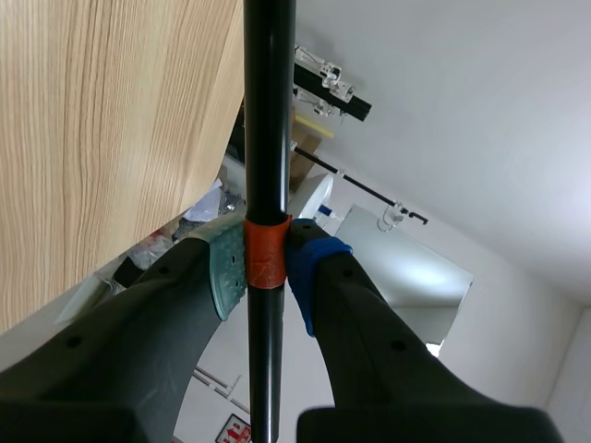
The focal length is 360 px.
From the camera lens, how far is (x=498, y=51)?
1191 mm

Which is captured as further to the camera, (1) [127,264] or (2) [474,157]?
(1) [127,264]

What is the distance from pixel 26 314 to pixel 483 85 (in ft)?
4.912

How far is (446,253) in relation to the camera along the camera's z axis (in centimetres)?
237.1

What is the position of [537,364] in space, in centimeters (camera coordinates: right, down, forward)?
(145.5, 89.1, 219.2)

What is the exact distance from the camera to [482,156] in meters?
1.656

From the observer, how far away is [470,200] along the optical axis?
6.604 ft

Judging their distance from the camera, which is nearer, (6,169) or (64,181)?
(6,169)

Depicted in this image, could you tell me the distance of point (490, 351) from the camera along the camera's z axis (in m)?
2.210

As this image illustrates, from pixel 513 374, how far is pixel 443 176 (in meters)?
1.305

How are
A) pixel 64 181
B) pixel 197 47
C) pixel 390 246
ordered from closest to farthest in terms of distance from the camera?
pixel 64 181, pixel 197 47, pixel 390 246

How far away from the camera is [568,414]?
196.5 cm

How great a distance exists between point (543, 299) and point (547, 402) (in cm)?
61.2

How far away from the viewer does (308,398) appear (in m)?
2.207

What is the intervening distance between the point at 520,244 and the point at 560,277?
35.0 cm

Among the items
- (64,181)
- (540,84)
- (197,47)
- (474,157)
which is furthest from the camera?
(474,157)

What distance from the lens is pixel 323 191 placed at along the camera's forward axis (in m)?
2.227

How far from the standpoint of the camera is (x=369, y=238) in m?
2.415

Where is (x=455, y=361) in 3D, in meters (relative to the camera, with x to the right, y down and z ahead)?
(0.948, 0.872, 2.200)

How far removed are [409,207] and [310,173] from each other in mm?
705

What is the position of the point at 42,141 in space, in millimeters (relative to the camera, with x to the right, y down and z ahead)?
(-154, -46, 212)

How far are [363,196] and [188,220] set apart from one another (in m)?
1.167

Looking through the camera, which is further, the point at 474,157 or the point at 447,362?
the point at 447,362
